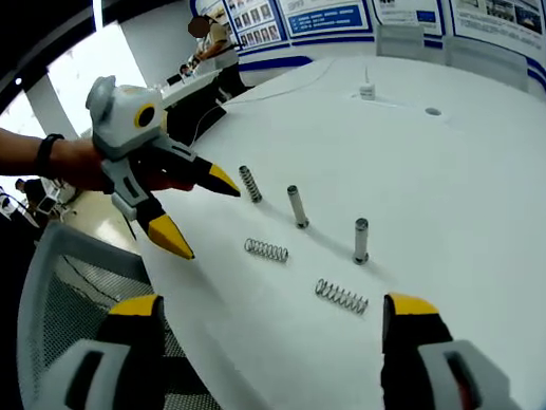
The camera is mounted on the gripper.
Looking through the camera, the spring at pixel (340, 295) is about 19 cm away.
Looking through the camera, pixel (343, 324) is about 17 cm away.
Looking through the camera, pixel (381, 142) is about 34 cm away.
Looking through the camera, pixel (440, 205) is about 22 cm away.
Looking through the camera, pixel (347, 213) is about 26 cm away.
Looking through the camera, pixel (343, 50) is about 193 cm away.
